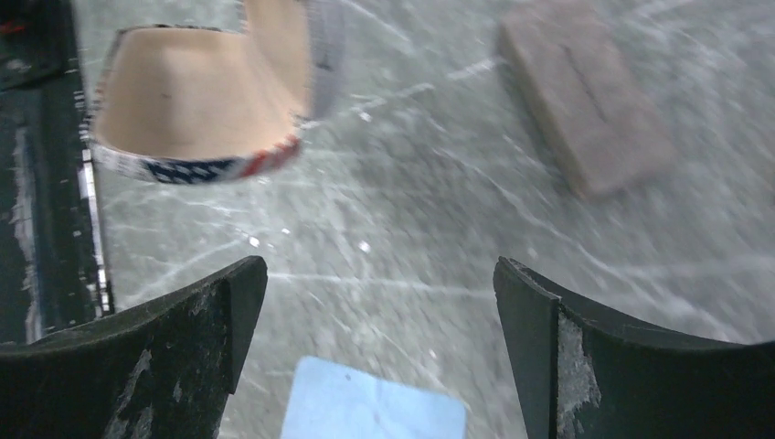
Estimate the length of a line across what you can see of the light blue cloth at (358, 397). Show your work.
Real size ≈ 12.6 cm
Edge pixels: (289, 397), (452, 397)
Size in the image = 452 - 289 = 163 px
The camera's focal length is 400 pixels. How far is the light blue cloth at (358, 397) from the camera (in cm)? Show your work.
Distance from the camera = focal length × real size / size in the image = 400 × 12.6 / 163 = 30.9 cm
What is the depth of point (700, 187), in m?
0.30
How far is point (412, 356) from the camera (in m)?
0.30
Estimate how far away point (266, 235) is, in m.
0.33
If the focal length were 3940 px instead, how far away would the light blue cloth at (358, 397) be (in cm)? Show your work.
Distance from the camera = focal length × real size / size in the image = 3940 × 12.6 / 163 = 304.6 cm
